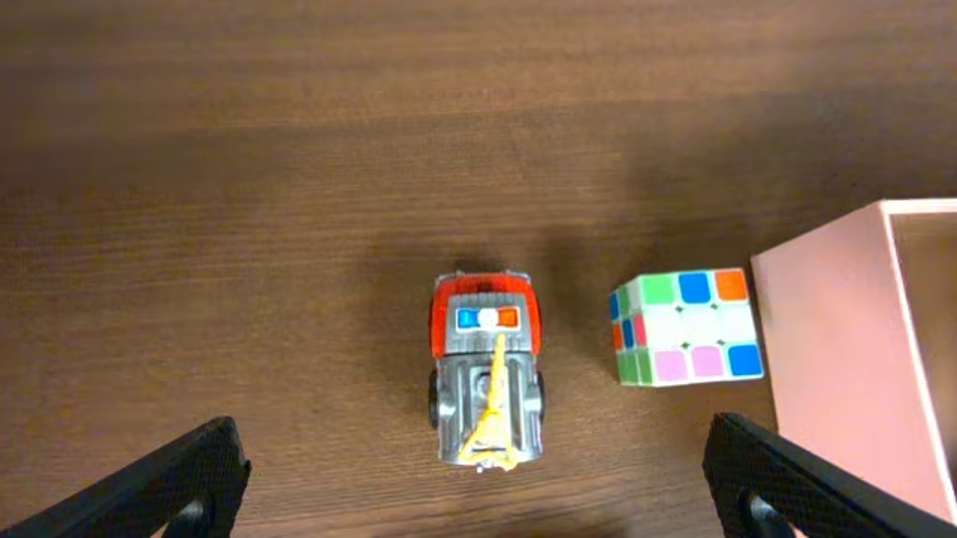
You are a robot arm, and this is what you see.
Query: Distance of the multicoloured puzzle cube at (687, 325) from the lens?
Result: About 0.244 meters from the camera.
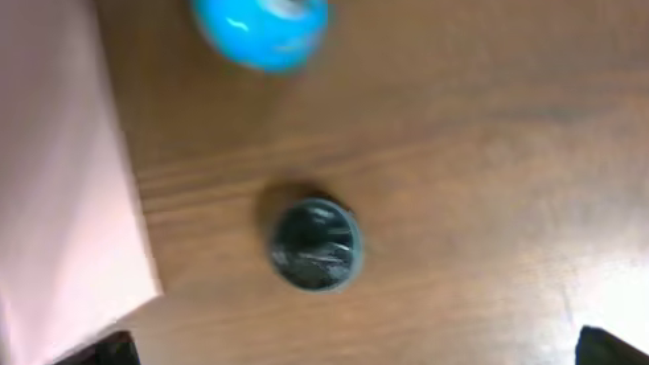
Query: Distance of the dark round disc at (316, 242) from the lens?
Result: About 0.230 meters from the camera.
